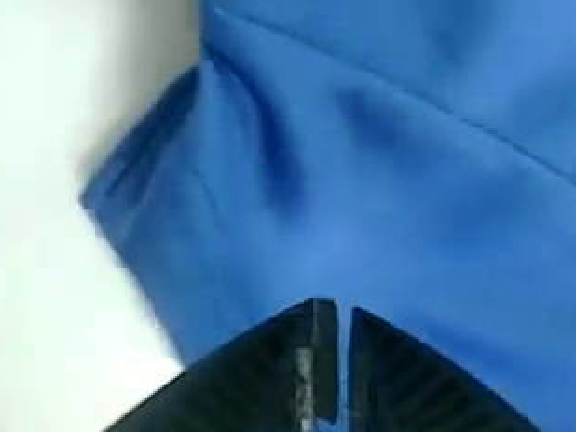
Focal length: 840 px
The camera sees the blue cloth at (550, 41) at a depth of 0.141 m.
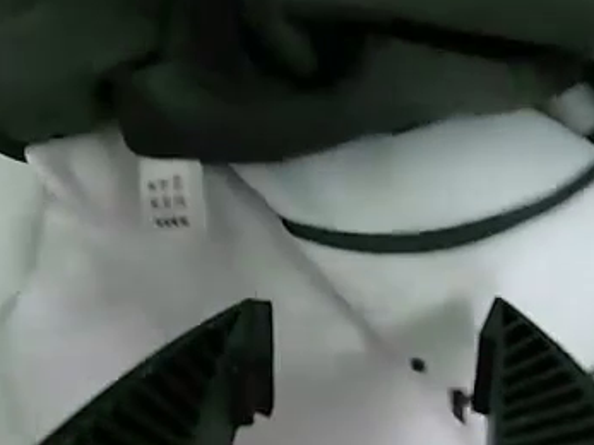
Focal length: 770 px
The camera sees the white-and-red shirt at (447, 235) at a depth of 0.141 m.
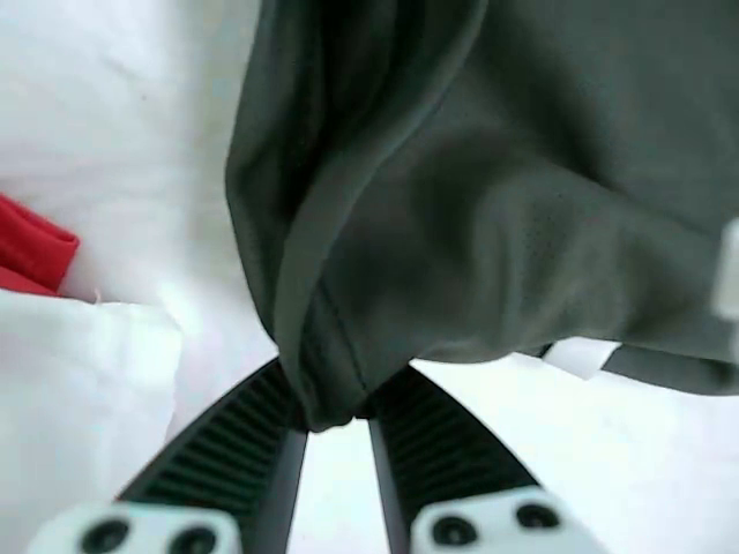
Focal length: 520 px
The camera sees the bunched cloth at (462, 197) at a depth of 0.124 m.
